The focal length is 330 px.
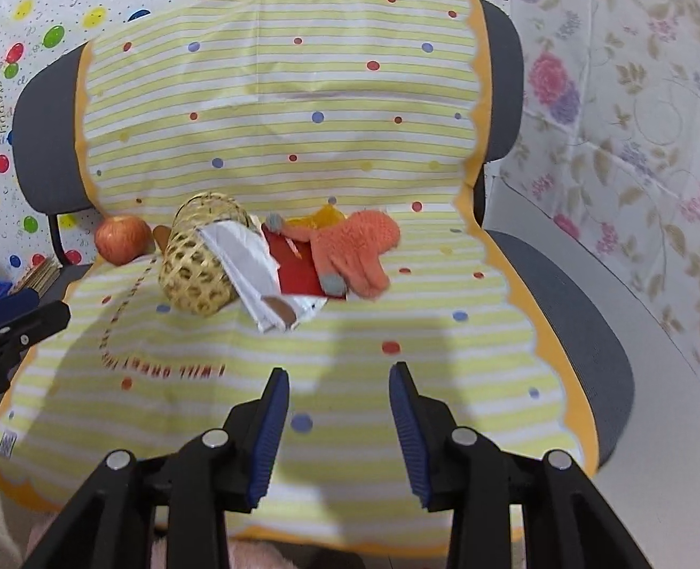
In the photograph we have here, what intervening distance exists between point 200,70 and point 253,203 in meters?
0.198

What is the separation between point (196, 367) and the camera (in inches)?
9.38

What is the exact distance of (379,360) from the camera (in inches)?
10.22

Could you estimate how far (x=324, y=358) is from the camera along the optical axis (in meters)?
0.259

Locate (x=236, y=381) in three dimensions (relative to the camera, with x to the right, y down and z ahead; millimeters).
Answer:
(-85, 73, 230)

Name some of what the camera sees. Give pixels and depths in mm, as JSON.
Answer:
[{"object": "apple", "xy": [122, 241], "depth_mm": 369}, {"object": "white crumpled wrapper", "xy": [252, 268], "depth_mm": 280}, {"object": "yellow striped cloth", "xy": [338, 353], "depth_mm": 264}, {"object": "woven bamboo basket", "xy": [202, 257], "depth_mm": 258}, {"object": "red packet", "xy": [298, 268], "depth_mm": 314}, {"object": "orange glove", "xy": [359, 252], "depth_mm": 346}]

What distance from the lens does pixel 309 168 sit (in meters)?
0.406

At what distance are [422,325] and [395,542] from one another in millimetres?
184

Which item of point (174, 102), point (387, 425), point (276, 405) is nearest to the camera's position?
point (276, 405)

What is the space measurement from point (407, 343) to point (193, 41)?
42.8 centimetres

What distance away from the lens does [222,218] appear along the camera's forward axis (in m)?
0.312

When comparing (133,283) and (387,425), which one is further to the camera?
(133,283)

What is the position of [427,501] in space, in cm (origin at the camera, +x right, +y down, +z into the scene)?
(1.8, 4.9, 6.2)

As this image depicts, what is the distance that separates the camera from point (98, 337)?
0.266 metres

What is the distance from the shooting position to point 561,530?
4.3 centimetres

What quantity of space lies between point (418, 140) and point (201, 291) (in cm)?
32.2

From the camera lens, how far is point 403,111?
0.376 metres
